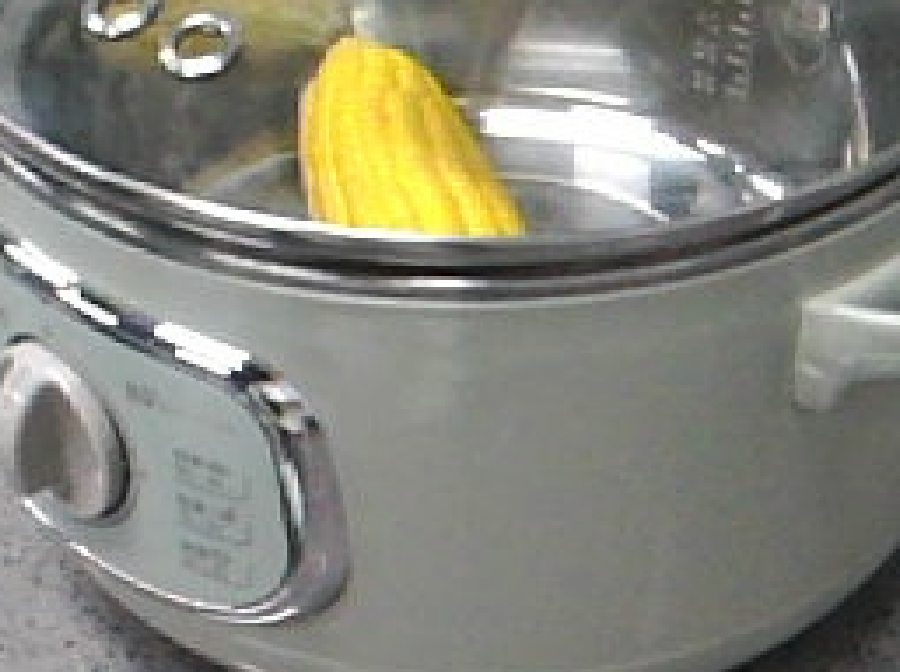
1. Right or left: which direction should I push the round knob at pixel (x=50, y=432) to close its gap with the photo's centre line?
right
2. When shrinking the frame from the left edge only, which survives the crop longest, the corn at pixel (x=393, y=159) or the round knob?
the corn
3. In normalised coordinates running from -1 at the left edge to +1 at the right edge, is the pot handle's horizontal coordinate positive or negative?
positive
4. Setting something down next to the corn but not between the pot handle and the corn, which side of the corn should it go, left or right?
left
